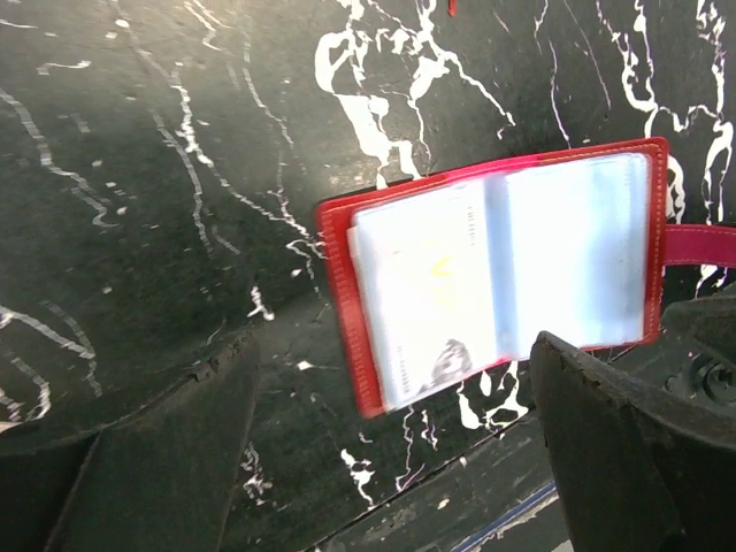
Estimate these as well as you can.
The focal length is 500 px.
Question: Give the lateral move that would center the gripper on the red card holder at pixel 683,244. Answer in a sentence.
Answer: The left/right displacement of the red card holder at pixel 683,244 relative to the tool tip is 135 millimeters to the right.

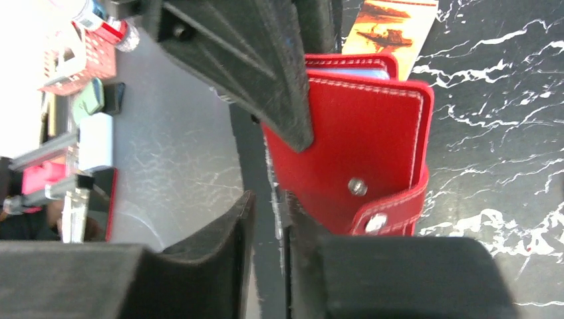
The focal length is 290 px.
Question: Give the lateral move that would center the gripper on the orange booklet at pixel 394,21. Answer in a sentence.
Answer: The left/right displacement of the orange booklet at pixel 394,21 relative to the tool tip is 178 millimeters to the right.

